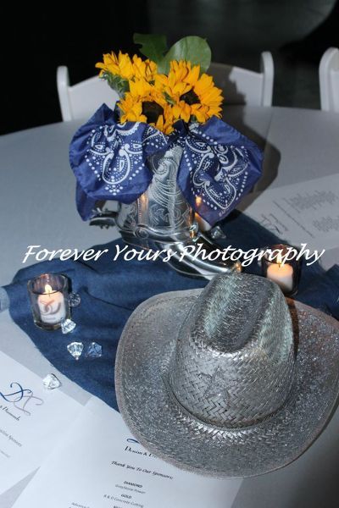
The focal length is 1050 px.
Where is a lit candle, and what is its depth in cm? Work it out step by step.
Pixel: (281, 274)
Edge pixels: (276, 256), (290, 290)
Size in pixels = sqrt((290 - 276)**2 + (290 - 256)**2) = 37 px
Actual size ~ 4.7 cm
Distance from the camera = focal length * actual size / size in pixels = 1050 * 4.7 / 37 = 133.4 cm
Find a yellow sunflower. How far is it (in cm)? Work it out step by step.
Pixel: (191, 92)
Edge pixels: (169, 69), (219, 117)
Size in pixels = sqrt((219 - 169)**2 + (117 - 69)**2) = 69 px
Actual size ~ 8.3 cm
Distance from the camera = focal length * actual size / size in pixels = 1050 * 8.3 / 69 = 126.3 cm
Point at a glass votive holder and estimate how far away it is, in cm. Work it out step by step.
Pixel: (49, 300)
Edge pixels: (47, 273), (51, 329)
Size in pixels = sqrt((51 - 47)**2 + (329 - 273)**2) = 56 px
Actual size ~ 7.0 cm
Distance from the camera = focal length * actual size / size in pixels = 1050 * 7.0 / 56 = 131.2 cm
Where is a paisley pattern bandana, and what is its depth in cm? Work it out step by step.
Pixel: (132, 175)
Edge pixels: (69, 157), (259, 168)
Size in pixels = sqrt((259 - 69)**2 + (168 - 157)**2) = 190 px
Actual size ~ 23.8 cm
Distance from the camera = focal length * actual size / size in pixels = 1050 * 23.8 / 190 = 131.5 cm
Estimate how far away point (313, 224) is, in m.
1.507
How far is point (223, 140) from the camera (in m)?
1.320
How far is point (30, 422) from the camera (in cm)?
119.4
